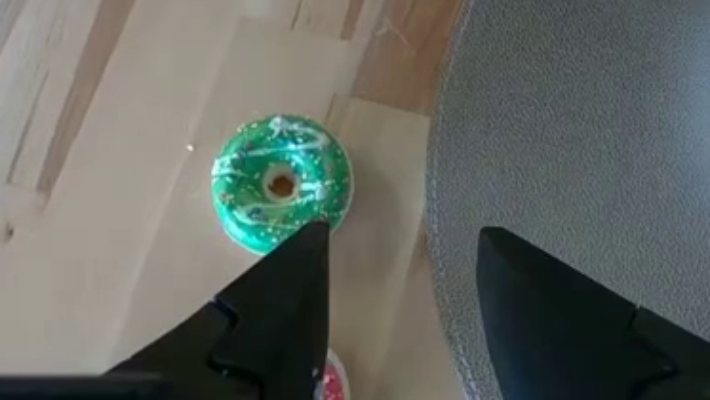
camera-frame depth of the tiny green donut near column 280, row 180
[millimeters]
217
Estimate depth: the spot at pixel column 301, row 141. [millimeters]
211
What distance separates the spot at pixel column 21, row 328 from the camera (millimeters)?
222
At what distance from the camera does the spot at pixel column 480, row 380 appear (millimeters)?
210
